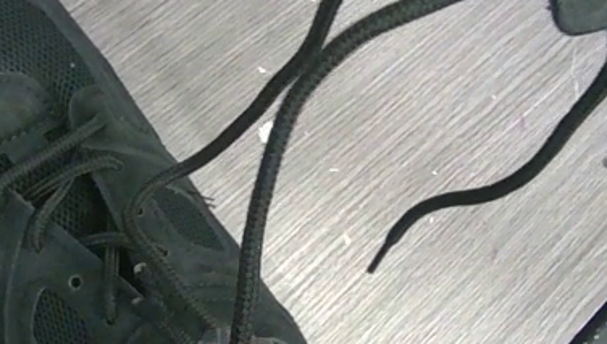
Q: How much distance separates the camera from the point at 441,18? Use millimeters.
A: 372 mm.
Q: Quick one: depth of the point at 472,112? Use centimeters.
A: 37.3 cm.
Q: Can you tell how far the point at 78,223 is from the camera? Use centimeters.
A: 20.1 cm.
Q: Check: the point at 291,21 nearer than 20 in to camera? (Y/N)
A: Y.
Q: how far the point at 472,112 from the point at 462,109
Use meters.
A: 0.006 m.
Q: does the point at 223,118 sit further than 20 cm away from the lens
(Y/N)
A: Y.
